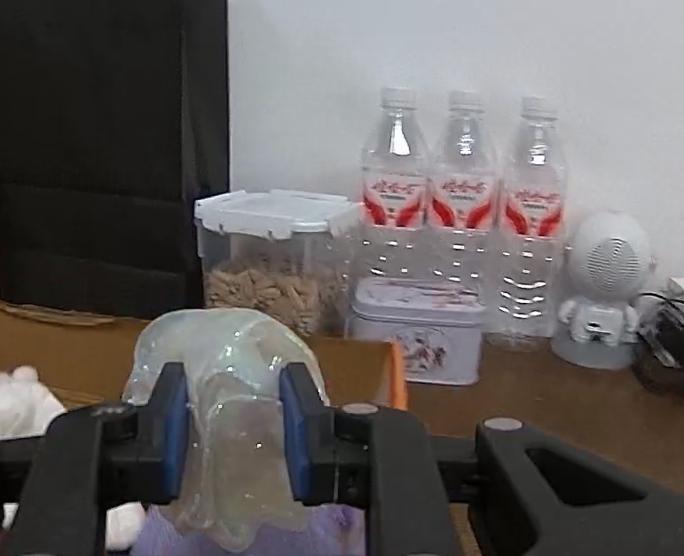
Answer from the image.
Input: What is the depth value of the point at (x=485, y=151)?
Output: 59 cm
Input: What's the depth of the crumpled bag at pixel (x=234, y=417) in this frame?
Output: 13 cm
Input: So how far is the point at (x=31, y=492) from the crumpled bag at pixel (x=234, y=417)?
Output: 6 cm
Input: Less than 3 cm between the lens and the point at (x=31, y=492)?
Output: no
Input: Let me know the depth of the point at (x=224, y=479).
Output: 13 cm
